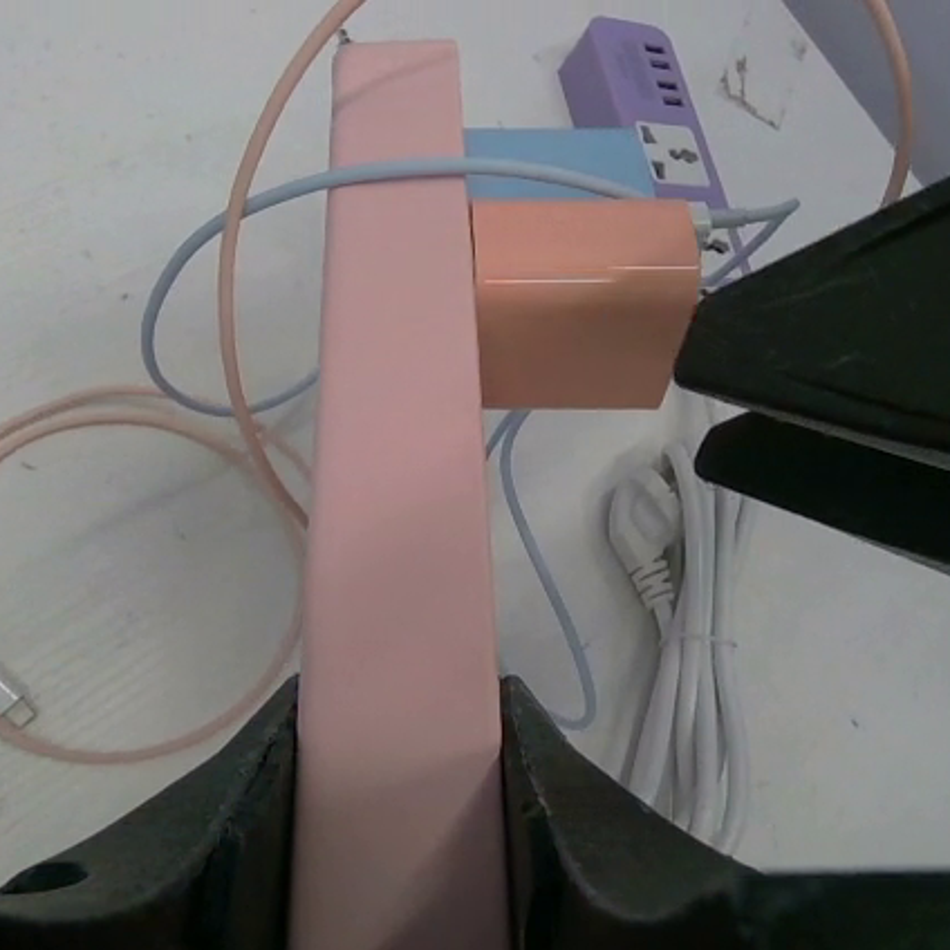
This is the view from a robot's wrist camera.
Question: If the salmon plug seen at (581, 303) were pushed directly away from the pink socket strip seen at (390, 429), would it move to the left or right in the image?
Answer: Right

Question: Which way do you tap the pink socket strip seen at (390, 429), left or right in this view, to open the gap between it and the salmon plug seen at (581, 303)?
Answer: Left

